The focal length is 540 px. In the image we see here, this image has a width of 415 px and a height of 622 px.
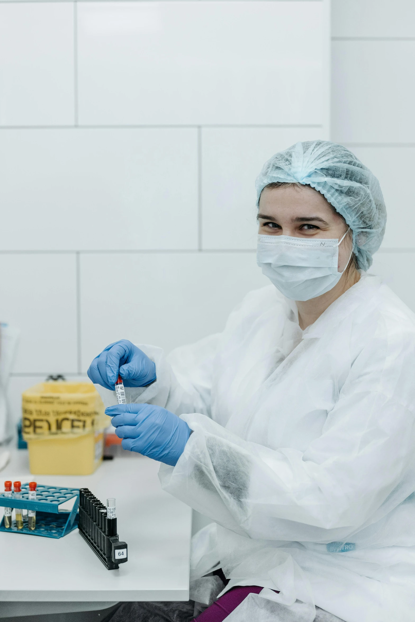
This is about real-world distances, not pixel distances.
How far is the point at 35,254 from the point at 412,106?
1.32m

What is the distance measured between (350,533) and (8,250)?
1.26 metres

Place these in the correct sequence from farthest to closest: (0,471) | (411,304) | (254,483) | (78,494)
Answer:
1. (411,304)
2. (0,471)
3. (78,494)
4. (254,483)

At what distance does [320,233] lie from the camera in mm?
1047

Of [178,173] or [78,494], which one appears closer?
[78,494]

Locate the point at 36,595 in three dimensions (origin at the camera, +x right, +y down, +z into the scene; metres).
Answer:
(-0.27, 0.46, 0.86)

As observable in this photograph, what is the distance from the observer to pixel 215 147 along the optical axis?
161 cm

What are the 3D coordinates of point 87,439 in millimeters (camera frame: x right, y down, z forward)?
(-307, 329, 1377)

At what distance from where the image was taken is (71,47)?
1.59 m

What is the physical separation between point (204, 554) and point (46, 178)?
115 cm

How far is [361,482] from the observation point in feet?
2.86

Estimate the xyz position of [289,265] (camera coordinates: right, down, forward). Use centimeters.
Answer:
(16, -9, 105)

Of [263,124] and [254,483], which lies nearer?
[254,483]

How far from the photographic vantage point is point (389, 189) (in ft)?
5.90

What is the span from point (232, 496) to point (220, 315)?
826 mm

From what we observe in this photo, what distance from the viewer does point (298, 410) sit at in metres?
1.01

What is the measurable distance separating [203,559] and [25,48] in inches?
58.5

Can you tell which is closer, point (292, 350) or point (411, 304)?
point (292, 350)

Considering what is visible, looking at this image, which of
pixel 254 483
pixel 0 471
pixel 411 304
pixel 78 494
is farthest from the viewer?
pixel 411 304

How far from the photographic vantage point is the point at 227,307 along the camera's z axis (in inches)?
65.3

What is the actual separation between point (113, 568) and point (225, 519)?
0.67 ft

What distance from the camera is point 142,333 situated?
1.66 metres

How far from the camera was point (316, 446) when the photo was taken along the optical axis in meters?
0.91
